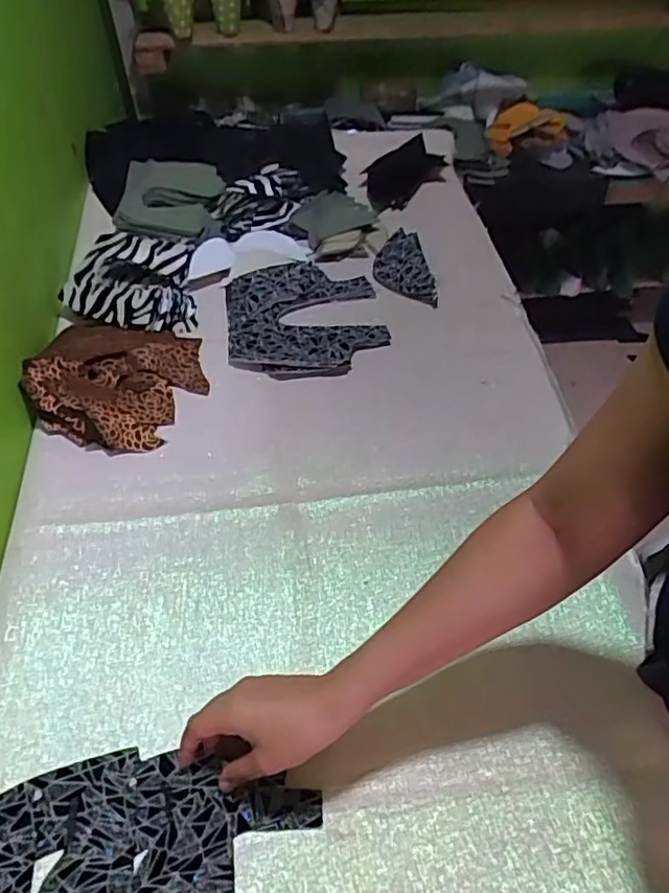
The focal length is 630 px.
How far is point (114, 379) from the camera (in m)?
0.69
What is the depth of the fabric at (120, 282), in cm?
81.0
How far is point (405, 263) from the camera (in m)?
0.87
